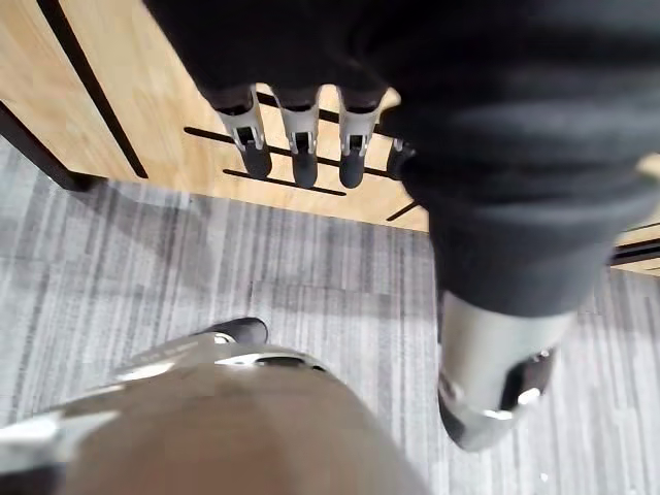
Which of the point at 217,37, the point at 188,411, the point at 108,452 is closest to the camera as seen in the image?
the point at 217,37

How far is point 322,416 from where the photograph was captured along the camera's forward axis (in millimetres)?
185

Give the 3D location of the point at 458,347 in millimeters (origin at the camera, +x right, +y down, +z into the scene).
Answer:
(32, 24, 84)

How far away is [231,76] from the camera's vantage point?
85 mm

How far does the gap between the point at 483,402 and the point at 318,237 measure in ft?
2.178

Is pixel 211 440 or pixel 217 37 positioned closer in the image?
pixel 217 37

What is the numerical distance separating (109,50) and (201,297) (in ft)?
1.442

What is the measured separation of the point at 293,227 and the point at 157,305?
1.040 feet

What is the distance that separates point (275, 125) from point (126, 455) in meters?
0.351

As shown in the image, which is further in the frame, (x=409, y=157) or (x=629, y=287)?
(x=629, y=287)

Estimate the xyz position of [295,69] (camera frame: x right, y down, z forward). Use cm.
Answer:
(-1.1, -4.8, 7.9)

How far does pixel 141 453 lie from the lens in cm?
13.9

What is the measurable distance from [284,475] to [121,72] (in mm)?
385

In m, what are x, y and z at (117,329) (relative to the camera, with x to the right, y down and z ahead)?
(-0.405, 0.132, 0.572)

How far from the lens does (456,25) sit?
48mm

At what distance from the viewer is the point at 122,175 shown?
0.534 m

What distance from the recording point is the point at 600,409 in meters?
0.905

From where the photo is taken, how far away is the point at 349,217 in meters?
0.680

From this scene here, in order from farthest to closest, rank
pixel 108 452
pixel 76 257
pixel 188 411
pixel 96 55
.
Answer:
pixel 76 257
pixel 96 55
pixel 188 411
pixel 108 452

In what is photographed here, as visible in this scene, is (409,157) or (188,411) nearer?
(409,157)

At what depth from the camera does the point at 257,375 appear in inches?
8.68

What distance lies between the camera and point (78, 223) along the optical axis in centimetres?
59.2

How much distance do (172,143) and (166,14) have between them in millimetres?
428
